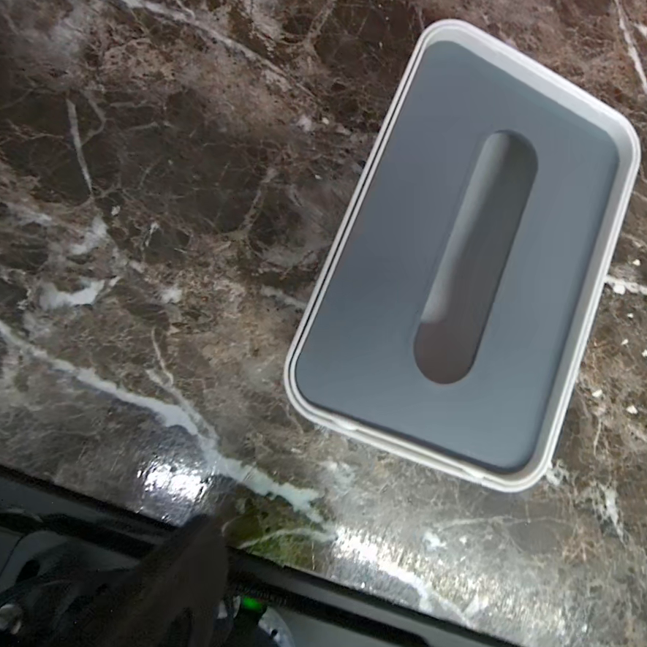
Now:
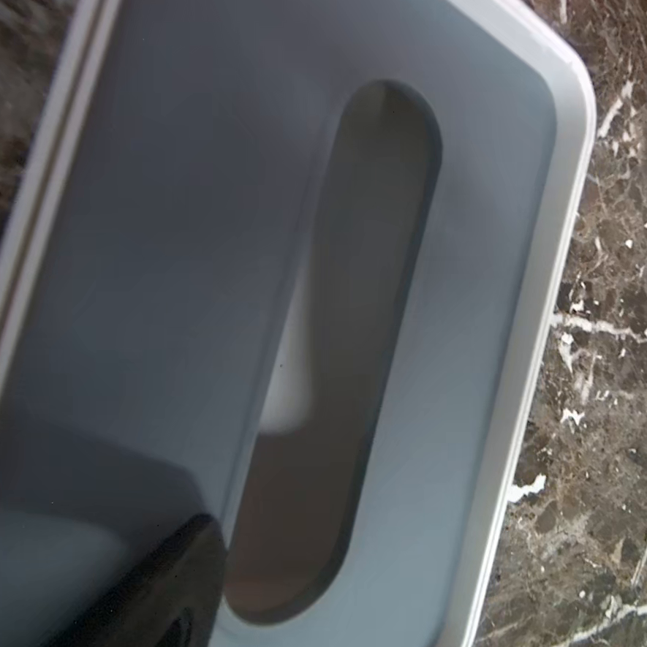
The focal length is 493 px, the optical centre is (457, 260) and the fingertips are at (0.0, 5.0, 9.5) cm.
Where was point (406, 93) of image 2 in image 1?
[519, 137]
